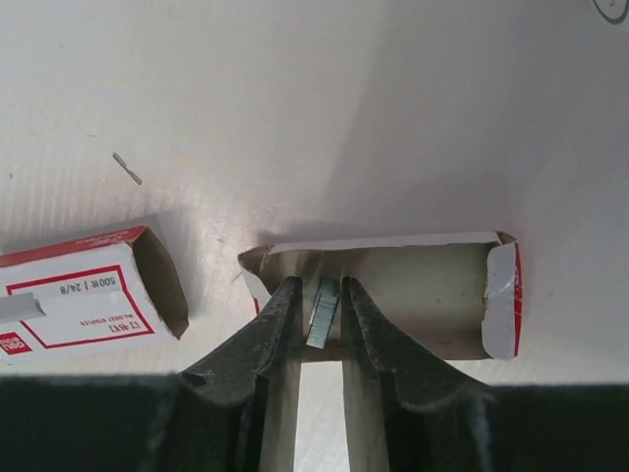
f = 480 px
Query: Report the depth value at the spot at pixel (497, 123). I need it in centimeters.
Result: I'd say 12.8 cm.
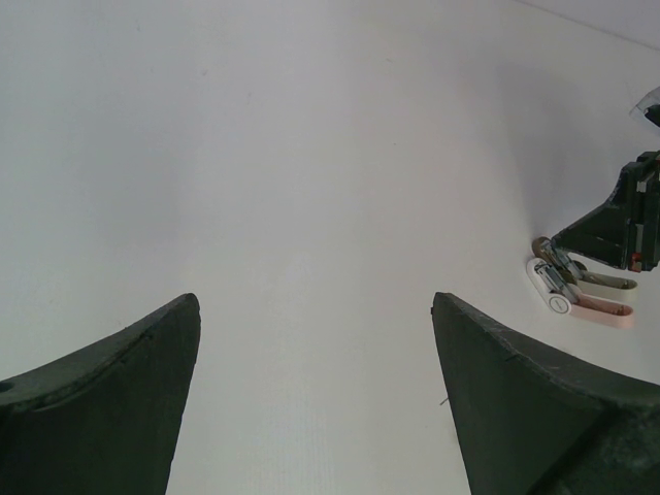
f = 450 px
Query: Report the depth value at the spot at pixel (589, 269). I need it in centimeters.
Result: I'd say 52.9 cm.
